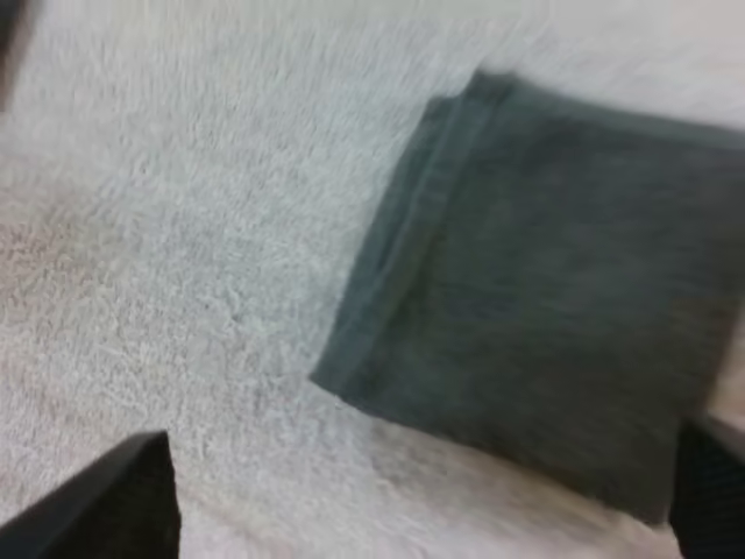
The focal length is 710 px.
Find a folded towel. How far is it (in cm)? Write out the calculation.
Pixel: (546, 338)
Edge pixels: (486, 451), (617, 111)
Apparent size = √((617 - 486)² + (451 - 111)²) = 364 px
Actual size ≈ 14.5 cm
Distance from the camera = focal length × actual size / apparent size = 710 × 14.5 / 364 = 28.3 cm
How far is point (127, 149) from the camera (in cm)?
34.4
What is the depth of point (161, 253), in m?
0.333
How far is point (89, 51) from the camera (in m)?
0.355
